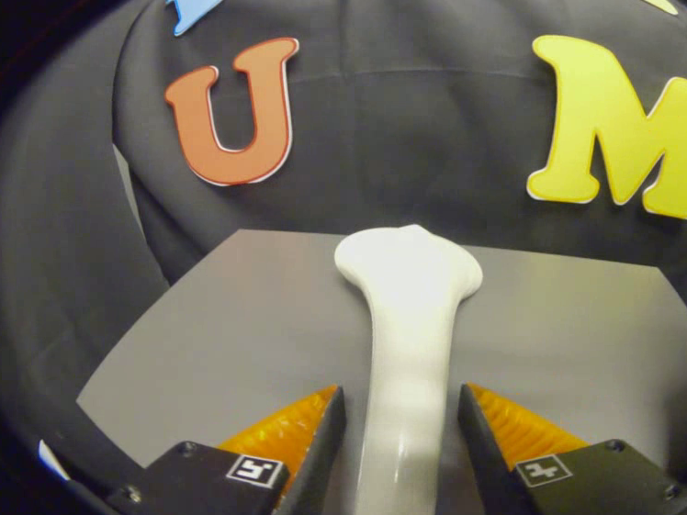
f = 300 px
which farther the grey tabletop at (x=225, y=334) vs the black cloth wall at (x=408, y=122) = black cloth wall
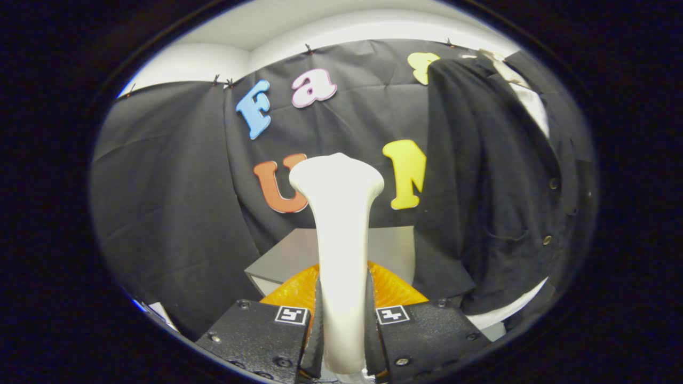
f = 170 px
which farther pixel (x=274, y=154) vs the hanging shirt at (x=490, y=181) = pixel (x=274, y=154)
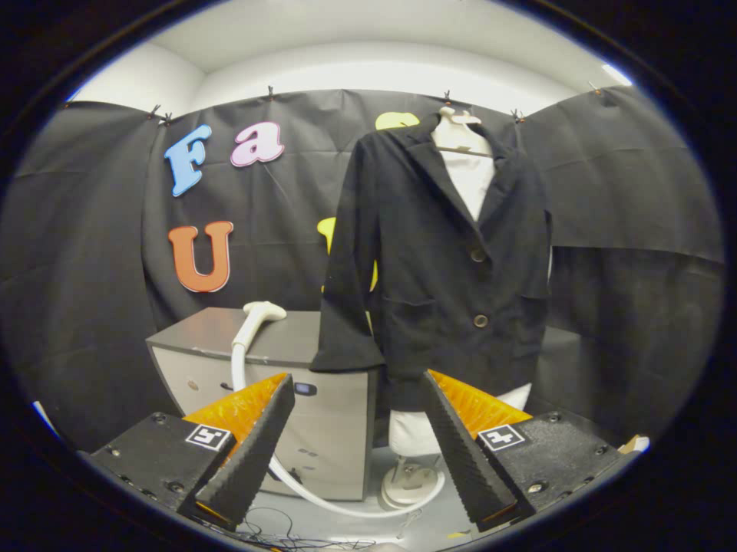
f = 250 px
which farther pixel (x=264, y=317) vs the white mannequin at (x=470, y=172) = pixel (x=264, y=317)
